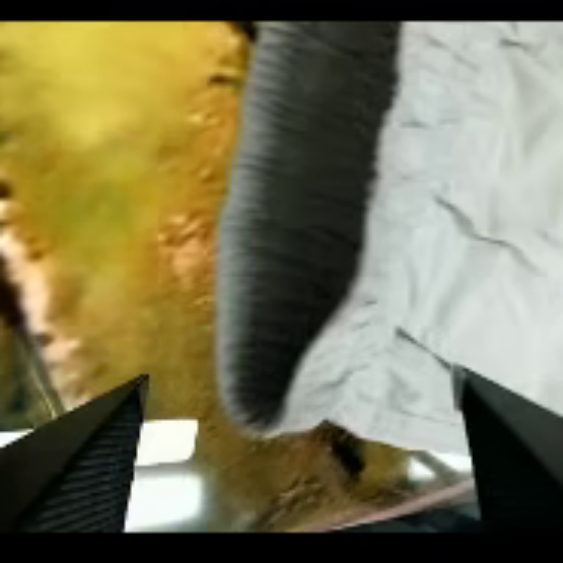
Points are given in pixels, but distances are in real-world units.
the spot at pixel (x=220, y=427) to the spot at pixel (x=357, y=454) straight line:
57 mm.
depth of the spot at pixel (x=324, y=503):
247 mm.
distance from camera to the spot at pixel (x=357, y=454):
246 mm.
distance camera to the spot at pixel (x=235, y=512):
227 mm.
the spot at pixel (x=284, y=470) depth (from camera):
232 mm.
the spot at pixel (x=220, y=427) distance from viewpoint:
213 mm.
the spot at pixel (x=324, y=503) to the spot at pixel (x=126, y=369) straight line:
94 mm.
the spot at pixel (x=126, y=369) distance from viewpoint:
190 mm.
